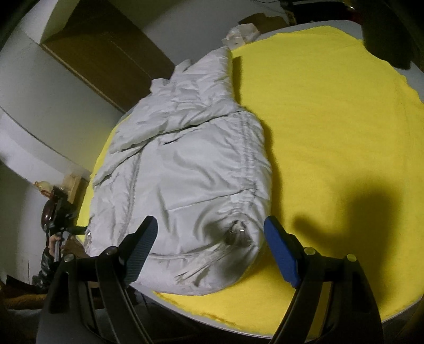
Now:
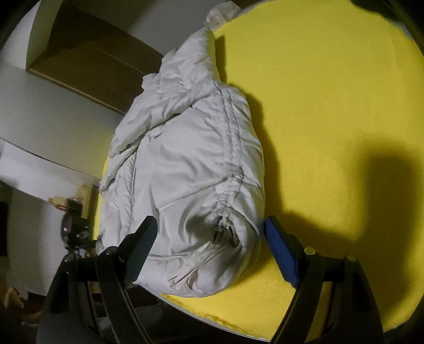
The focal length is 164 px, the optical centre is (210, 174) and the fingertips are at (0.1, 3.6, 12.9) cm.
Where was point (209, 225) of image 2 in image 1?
[226, 227]
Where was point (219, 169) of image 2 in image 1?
[236, 182]
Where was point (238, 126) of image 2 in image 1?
[254, 148]
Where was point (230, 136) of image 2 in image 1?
[247, 156]
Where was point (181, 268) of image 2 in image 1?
[188, 266]
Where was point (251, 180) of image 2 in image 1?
[263, 195]
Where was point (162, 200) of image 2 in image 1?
[174, 203]
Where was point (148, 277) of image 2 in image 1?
[147, 276]
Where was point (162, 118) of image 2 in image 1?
[178, 126]
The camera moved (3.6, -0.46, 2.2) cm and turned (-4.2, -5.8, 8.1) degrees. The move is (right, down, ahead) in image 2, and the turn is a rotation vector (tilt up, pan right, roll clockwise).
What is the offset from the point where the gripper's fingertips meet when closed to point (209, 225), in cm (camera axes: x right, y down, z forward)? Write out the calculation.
In image 1: (226, 227)
Lens distortion: small
Without the rotation = (226, 227) rotated by (4.2, 5.8, -8.1) degrees = (249, 211)
Shift in x = 249 − 209 = 40 px
Pixels from centre = 249 − 210 = 39 px
Depth = (focal length × move right − pixels from centre × move ahead) / shift = (164 × 3.6 − 39 × 2.2) / 40 = (590.4 − 85.8) / 40 = 504.6 / 40 = 12.6 cm
Right of the camera = (x − centre x) × depth / focal length = (209 − 210) × 12.6 / 164 = -0.1 cm
Down from the camera = (y − centre y) × depth / focal length = (225 − 174) × 12.6 / 164 = 3.9 cm
From the fingertips = (right, down, depth) − fingertips = (-0.1, 3.9, 12.6) − (0.1, 3.6, 12.9) = (-0.2, 0.3, -0.3) cm
Would closing now pinch that exact spot? yes
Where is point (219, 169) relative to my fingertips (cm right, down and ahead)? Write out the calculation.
In image 1: (236, 182)
Lens distortion: small
Without the rotation = (236, 182) rotated by (4.2, 5.8, -8.1) degrees = (253, 165)
Shift in x = 253 − 219 = 34 px
Pixels from centre = 253 − 210 = 43 px
Depth = (focal length × move right − pixels from centre × move ahead) / shift = (164 × 3.6 − 43 × 2.2) / 34 = (590.4 − 94.6) / 34 = 495.8 / 34 = 14.6 cm
Right of the camera = (x − centre x) × depth / focal length = (219 − 210) × 14.6 / 164 = 0.8 cm
Down from the camera = (y − centre y) × depth / focal length = (169 − 174) × 14.6 / 164 = -0.4 cm
From the fingertips = (right, down, depth) − fingertips = (0.8, -0.4, 14.6) − (0.1, 3.6, 12.9) = (0.7, -4.0, 1.7) cm
Would closing now pinch that exact spot? no
